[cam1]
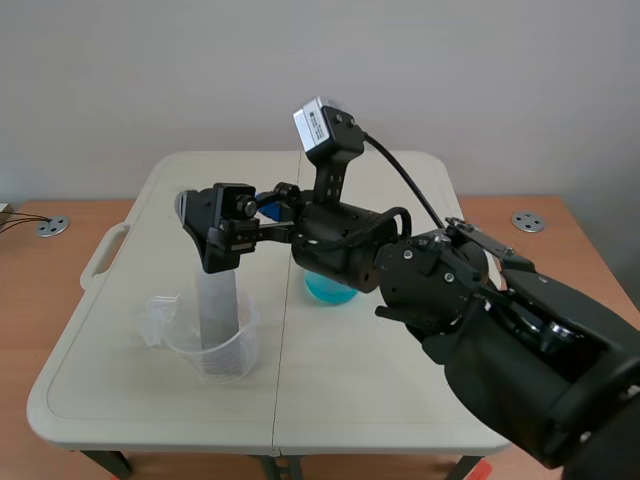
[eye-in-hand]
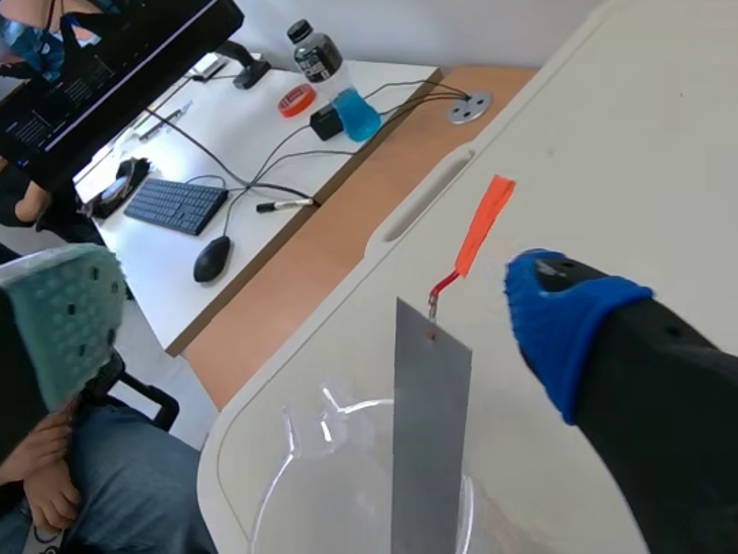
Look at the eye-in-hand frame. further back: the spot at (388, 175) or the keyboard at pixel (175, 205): The keyboard at pixel (175, 205).
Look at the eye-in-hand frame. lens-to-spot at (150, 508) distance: 956 mm.
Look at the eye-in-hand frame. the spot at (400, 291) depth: 371 mm.
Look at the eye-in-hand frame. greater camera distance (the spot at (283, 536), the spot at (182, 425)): The spot at (182, 425).
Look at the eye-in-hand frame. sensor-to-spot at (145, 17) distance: 1123 mm.
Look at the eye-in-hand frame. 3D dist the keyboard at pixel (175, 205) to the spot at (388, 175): 563 mm.
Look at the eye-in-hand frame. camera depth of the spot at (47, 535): 978 mm.
